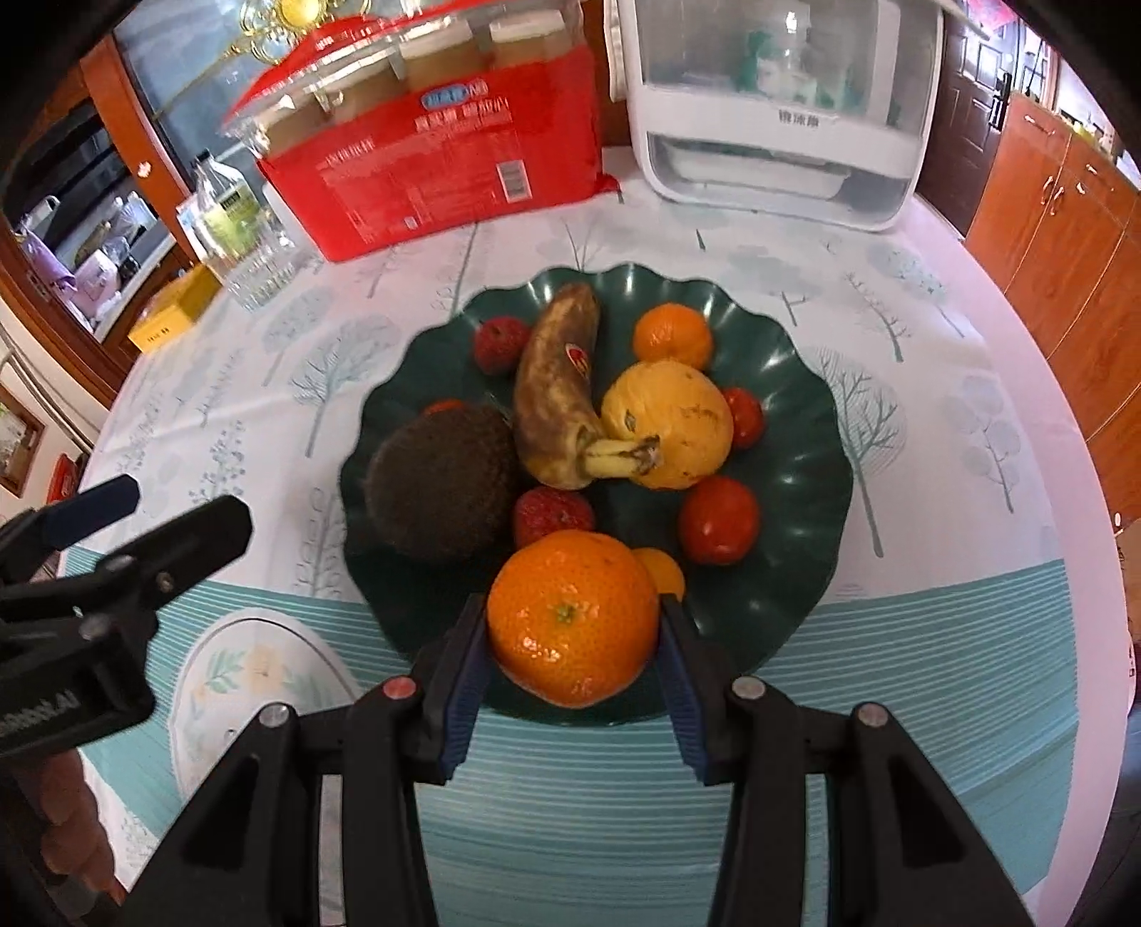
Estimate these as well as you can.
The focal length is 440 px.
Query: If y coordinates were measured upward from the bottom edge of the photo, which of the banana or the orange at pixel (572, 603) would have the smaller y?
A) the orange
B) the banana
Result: A)
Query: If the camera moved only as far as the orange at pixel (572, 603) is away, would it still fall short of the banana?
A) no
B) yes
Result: B)
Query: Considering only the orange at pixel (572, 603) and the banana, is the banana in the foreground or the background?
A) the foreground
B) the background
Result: B)
